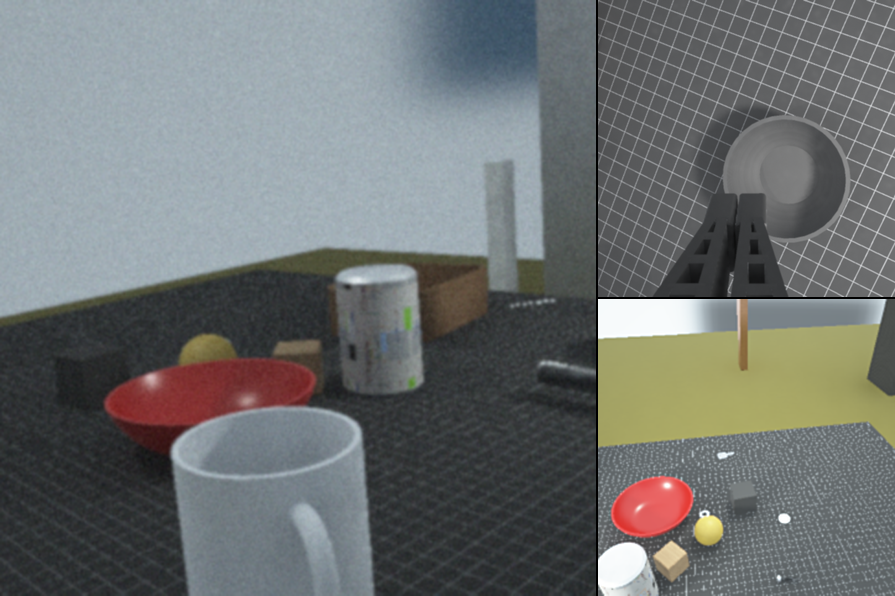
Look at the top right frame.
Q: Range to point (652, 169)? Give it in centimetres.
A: Looks like 27.7 cm.
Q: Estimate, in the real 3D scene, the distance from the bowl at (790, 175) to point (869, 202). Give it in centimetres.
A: Somewhere around 6.4 cm.
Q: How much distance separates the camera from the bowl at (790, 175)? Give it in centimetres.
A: Maybe 24.3 cm.
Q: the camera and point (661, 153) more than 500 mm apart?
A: No.
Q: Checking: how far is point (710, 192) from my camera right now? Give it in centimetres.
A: It's roughly 26.4 cm from the lens.
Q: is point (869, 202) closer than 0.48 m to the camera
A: Yes.
